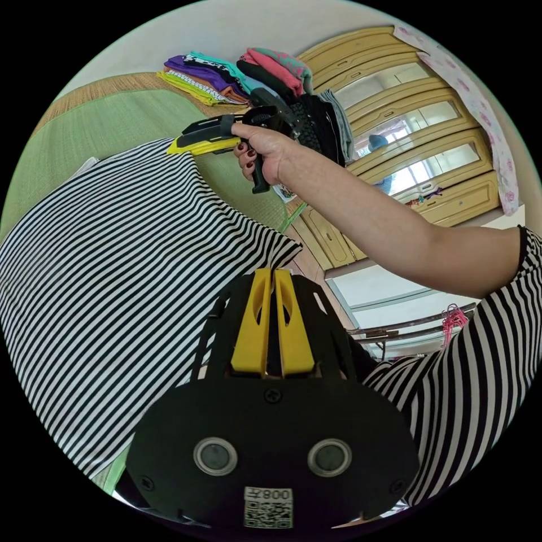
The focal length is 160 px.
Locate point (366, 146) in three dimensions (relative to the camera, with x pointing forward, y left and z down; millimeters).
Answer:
(750, -629, -880)

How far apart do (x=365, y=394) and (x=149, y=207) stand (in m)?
0.257

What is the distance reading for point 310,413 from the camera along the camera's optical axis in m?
0.041

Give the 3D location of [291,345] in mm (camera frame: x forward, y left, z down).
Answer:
(70, -8, 32)

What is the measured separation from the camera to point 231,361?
0.064 metres

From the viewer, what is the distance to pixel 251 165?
199 millimetres

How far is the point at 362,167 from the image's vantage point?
83.8 centimetres

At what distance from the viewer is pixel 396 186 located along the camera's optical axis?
0.844 metres

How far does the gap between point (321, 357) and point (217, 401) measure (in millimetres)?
47

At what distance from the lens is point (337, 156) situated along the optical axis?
21.90 inches

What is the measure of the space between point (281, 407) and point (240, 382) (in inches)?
0.68

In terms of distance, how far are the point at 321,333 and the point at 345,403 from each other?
1.44 inches

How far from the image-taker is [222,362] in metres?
0.062

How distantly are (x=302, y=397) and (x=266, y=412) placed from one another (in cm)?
1.4

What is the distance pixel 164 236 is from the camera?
161 mm

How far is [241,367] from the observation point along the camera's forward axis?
0.061 metres

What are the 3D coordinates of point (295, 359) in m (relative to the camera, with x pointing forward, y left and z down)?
(0.065, -0.010, 0.037)
